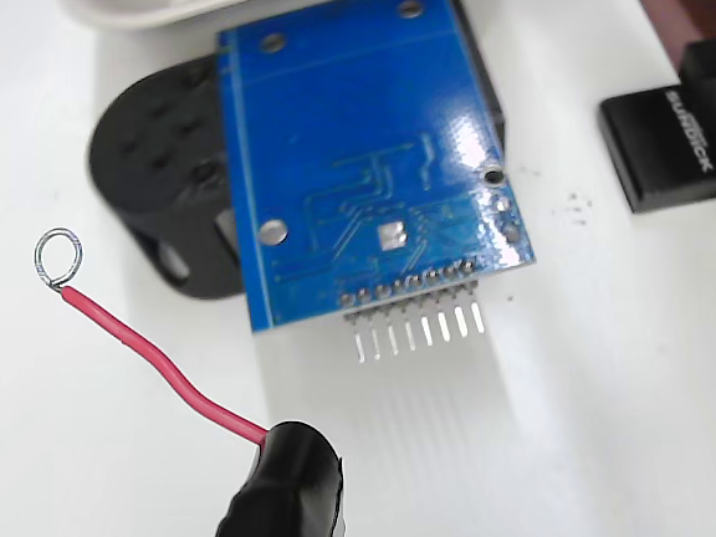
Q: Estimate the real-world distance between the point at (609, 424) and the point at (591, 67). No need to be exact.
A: 165 mm
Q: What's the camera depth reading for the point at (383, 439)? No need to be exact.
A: 307 mm
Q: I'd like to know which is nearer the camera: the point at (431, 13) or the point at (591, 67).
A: The point at (431, 13)
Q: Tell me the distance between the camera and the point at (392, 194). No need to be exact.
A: 263 mm
